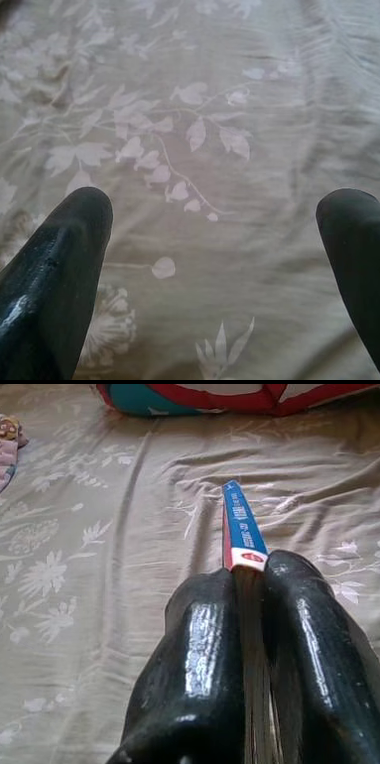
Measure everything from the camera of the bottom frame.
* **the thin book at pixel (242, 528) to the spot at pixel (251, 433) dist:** 0.68 m.
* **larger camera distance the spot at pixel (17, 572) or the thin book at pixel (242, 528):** The spot at pixel (17, 572).
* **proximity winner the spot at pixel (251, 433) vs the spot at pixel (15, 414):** The spot at pixel (251, 433).
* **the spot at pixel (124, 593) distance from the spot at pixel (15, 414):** 0.86 m.
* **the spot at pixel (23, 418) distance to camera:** 1.12 m.
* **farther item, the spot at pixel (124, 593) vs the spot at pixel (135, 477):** The spot at pixel (135, 477).
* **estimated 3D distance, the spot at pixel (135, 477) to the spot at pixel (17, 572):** 0.26 m.
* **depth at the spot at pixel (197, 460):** 0.73 m.
